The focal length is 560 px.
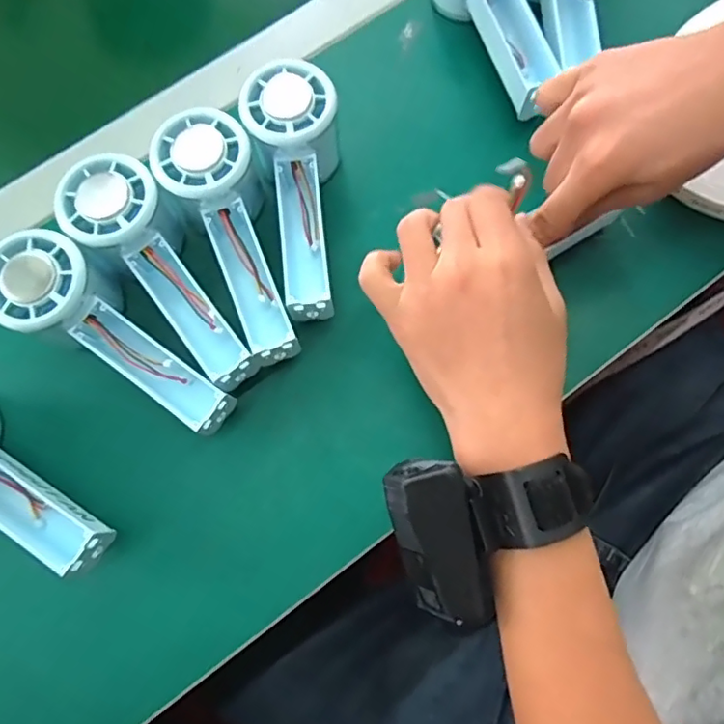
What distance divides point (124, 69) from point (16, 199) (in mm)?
820

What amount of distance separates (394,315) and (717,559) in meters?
0.236

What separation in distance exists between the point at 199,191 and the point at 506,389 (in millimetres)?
203

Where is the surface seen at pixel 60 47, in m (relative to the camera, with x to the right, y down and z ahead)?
(-0.529, -0.551, 0.990)

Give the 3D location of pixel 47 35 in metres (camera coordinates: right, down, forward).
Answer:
(-0.540, -0.562, 0.971)

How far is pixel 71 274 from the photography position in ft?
1.019

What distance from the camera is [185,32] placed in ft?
3.447

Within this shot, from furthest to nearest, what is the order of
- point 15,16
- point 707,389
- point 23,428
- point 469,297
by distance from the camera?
point 15,16 > point 707,389 > point 23,428 > point 469,297

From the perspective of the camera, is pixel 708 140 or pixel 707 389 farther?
pixel 707 389

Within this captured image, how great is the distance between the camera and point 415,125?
0.421m

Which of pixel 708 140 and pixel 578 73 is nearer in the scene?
pixel 708 140

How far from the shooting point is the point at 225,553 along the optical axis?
13.14 inches

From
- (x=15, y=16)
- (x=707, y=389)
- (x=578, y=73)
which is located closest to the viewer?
(x=578, y=73)

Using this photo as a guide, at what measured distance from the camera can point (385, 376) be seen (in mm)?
355

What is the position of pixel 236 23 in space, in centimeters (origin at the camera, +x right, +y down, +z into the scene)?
(-23.8, -64.1, 106.9)

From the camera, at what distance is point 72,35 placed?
0.987 meters

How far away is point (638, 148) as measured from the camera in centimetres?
27.5

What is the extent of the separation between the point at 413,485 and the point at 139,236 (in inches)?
8.34

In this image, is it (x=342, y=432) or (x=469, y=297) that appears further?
(x=342, y=432)

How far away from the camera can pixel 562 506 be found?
246mm

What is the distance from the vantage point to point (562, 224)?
304 mm

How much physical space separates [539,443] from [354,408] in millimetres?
125

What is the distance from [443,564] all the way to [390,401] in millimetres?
128
